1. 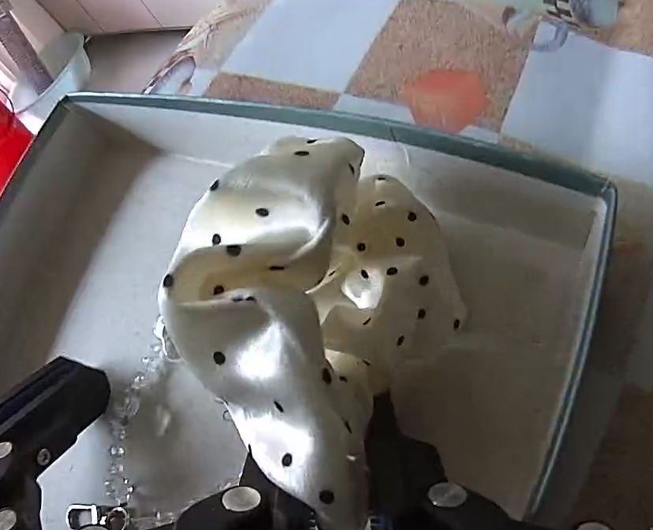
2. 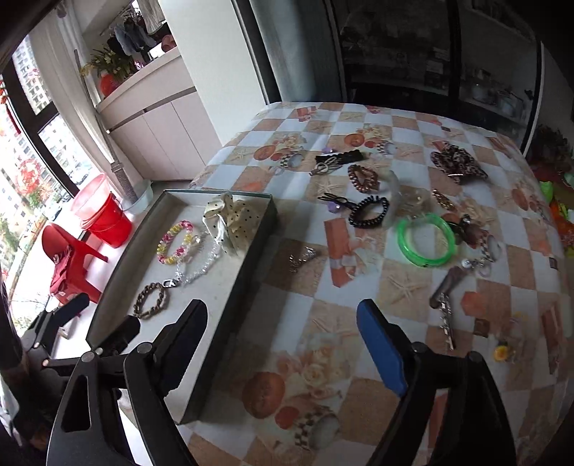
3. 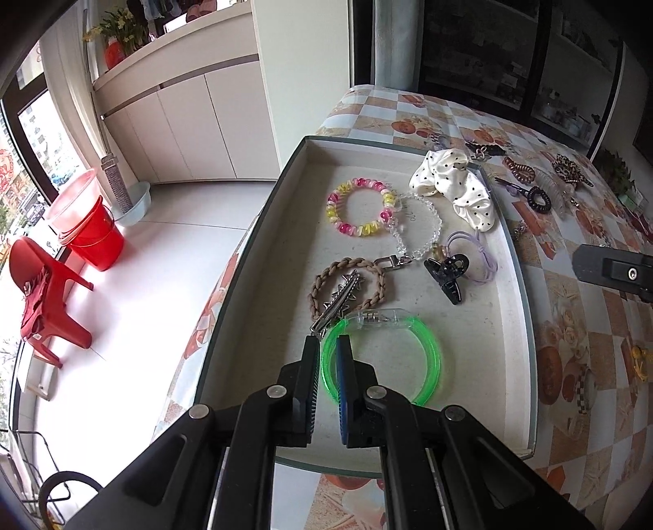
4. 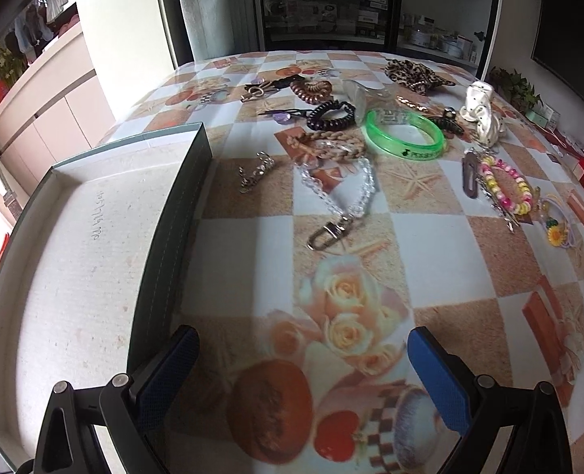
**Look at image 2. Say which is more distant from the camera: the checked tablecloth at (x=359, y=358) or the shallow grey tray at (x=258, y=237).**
The shallow grey tray

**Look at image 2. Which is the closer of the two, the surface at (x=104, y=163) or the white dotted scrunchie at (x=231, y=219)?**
The white dotted scrunchie at (x=231, y=219)

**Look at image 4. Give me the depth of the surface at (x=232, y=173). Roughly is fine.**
19 cm

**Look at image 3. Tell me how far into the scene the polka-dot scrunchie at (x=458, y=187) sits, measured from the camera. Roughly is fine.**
19 cm

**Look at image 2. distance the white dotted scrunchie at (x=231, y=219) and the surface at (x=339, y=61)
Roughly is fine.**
82 cm

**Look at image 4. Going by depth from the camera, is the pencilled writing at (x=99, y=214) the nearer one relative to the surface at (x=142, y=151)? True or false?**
True

